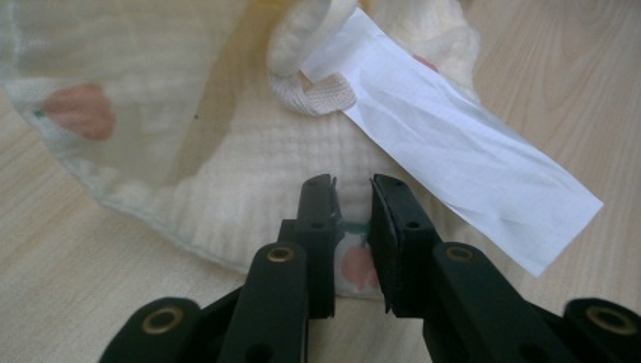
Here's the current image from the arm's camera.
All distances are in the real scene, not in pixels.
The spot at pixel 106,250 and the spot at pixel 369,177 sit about 9 cm from each other.
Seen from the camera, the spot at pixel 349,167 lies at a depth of 11 cm.
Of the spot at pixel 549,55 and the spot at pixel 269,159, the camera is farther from the spot at pixel 549,55.
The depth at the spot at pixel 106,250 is 10 cm.
